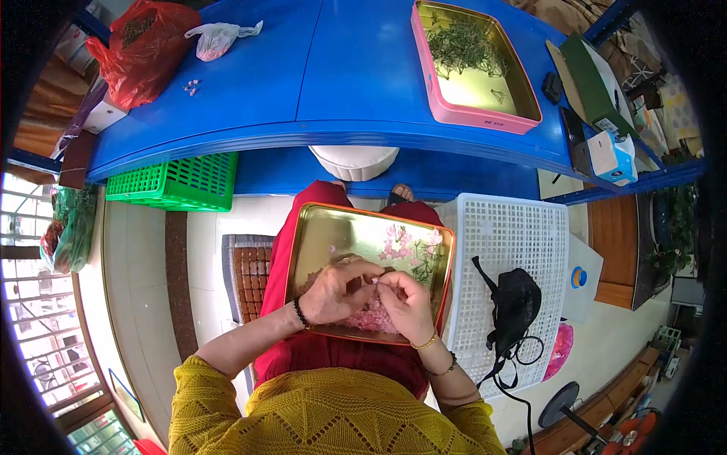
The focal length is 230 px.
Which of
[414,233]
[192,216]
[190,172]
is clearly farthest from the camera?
[192,216]

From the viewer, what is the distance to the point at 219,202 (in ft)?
2.588

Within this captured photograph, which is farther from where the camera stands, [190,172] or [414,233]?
[190,172]

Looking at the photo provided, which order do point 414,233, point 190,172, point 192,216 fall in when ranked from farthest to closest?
point 192,216 → point 190,172 → point 414,233

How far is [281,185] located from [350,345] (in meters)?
0.755

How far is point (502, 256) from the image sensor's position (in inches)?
21.76

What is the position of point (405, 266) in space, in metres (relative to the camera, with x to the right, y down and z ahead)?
(0.082, 0.063, 0.387)

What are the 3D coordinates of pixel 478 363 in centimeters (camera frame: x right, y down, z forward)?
(36.0, 40.1, 54.1)

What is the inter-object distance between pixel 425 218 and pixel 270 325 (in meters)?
0.357

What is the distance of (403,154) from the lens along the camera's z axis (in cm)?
81.9

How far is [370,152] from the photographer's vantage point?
63.1cm

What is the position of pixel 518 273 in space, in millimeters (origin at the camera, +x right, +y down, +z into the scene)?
(413, 115, 487)

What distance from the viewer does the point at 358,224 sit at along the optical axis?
38.3 centimetres

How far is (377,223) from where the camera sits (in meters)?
0.382

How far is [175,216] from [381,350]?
1.216 m

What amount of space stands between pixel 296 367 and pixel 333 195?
310 millimetres

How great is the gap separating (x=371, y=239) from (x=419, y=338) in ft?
0.574

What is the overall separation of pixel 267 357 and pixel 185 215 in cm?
100.7

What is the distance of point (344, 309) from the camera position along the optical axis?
0.930ft

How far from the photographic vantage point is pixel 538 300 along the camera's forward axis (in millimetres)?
446

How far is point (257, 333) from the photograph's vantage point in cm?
26.3

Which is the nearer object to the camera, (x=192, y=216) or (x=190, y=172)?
(x=190, y=172)
